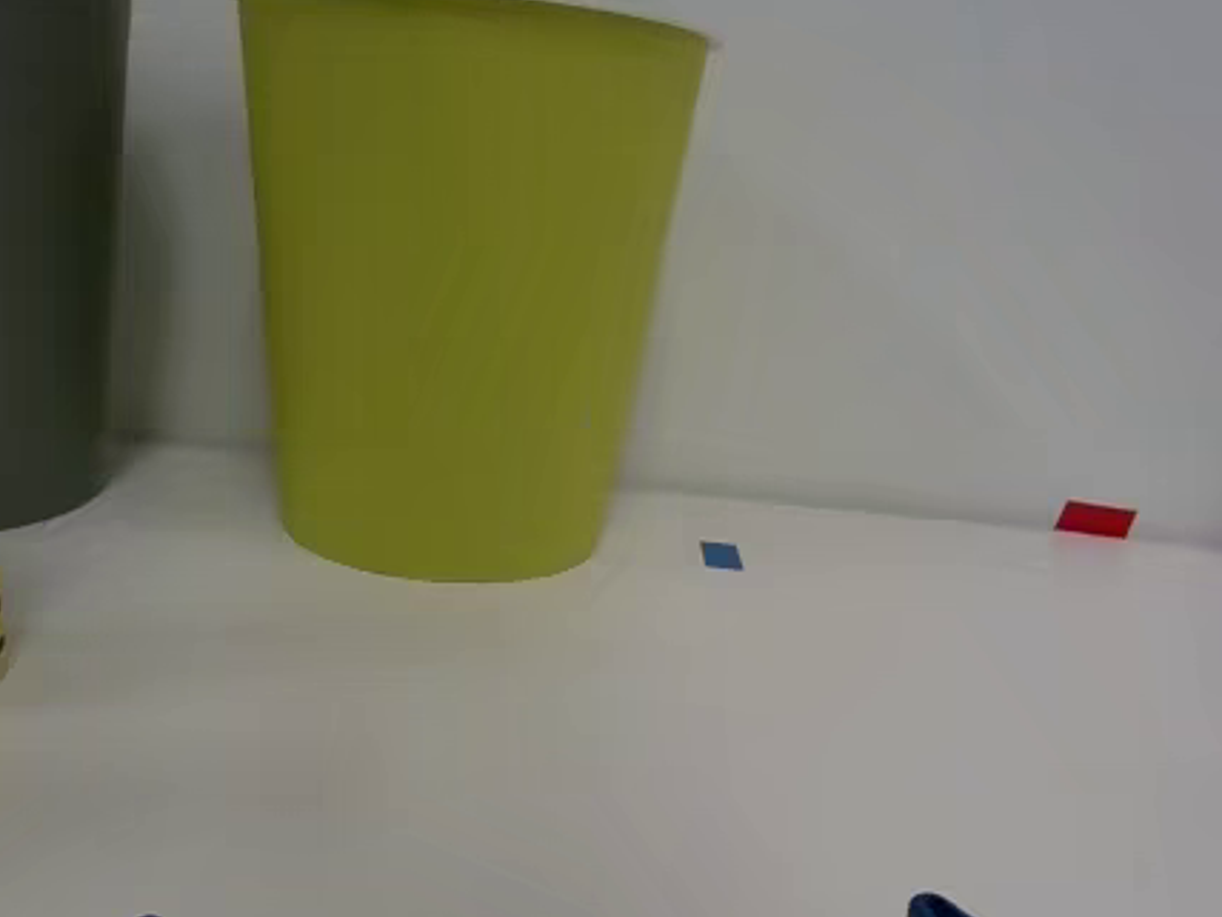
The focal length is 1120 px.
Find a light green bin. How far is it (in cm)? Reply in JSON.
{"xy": [466, 269], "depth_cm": 43.5}
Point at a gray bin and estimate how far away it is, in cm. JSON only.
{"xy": [1, 209], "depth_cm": 44.5}
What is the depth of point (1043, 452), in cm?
65.5
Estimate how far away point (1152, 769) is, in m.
0.399
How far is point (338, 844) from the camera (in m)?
0.310
